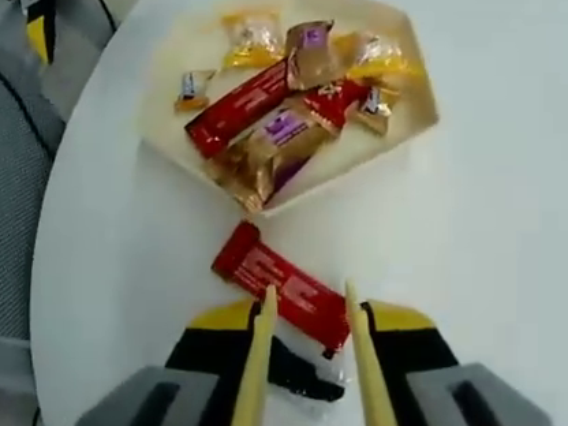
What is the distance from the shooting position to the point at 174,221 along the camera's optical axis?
181 mm

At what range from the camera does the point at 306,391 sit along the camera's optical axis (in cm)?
13.7

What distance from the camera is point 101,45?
0.267m

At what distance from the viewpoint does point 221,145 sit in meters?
0.175

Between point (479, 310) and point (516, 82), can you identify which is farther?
point (516, 82)

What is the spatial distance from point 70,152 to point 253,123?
187mm

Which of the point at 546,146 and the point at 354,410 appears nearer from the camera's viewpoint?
the point at 354,410

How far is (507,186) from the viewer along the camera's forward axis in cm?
16.1

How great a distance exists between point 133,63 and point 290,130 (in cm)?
20.7

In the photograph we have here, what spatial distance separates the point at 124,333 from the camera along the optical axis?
163mm

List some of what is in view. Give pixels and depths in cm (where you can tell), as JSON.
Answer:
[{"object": "red snack bar", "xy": [280, 280]}, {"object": "hexagonal tray", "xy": [418, 111], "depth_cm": 15.8}, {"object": "white table", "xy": [524, 183], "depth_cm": 15.9}]

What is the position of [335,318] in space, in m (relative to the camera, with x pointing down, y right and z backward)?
(0.057, 0.026, -0.144)

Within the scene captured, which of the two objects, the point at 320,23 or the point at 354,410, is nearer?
the point at 354,410

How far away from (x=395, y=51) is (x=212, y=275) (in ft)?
0.603

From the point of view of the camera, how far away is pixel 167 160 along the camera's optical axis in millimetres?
194

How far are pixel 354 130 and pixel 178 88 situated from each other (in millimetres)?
140

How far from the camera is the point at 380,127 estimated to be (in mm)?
170

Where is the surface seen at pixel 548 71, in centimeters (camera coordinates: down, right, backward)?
(-14.6, 28.8, -18.3)
